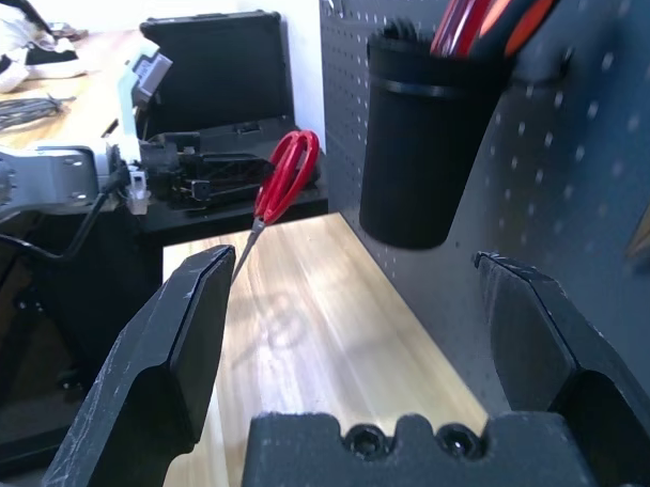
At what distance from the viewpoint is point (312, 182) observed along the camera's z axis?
1055 mm

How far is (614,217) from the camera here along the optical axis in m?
0.227

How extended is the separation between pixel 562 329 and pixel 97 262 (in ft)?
3.011

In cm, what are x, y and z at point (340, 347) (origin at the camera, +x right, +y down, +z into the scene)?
(1.7, 11.4, 46.7)

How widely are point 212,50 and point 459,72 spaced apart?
1423mm

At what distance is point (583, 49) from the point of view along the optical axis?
224 mm

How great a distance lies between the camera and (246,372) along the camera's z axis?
44.3 centimetres

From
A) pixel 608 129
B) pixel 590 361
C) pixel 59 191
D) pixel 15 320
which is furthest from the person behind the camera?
pixel 15 320

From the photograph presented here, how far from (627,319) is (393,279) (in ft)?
1.046

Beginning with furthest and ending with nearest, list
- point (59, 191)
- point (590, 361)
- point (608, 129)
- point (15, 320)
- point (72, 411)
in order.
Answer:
point (15, 320) → point (72, 411) → point (59, 191) → point (608, 129) → point (590, 361)

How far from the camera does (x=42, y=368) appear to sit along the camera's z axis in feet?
3.877

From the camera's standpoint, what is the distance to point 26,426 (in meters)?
1.026

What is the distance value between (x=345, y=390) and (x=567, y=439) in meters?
0.380

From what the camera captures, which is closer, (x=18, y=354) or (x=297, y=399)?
(x=297, y=399)

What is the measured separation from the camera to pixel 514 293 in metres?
0.102

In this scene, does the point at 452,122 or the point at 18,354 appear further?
the point at 18,354

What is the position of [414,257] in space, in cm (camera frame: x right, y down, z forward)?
(9.8, 1.5, 47.2)

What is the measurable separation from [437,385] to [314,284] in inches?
8.15

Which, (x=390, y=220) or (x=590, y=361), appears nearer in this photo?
(x=590, y=361)

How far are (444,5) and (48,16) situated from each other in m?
2.110

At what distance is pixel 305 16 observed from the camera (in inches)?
47.47

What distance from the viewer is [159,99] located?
4.763 ft

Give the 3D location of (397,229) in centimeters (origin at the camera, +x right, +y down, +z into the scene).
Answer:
(4.4, -0.9, 26.3)
